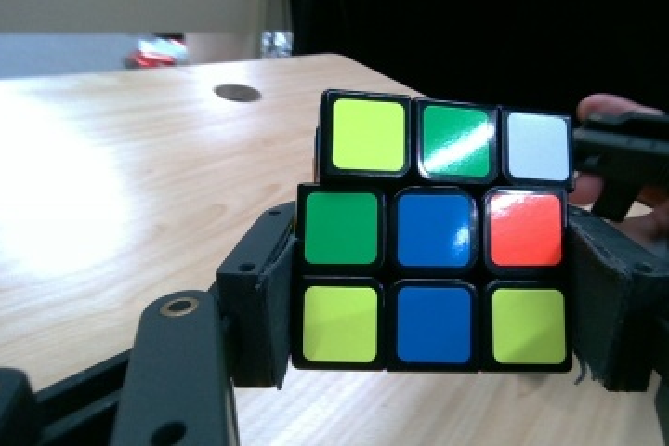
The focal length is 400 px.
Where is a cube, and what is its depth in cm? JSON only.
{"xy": [435, 242], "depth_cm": 8.8}
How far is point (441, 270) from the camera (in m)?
0.088
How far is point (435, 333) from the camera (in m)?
0.086
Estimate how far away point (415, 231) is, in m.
0.088
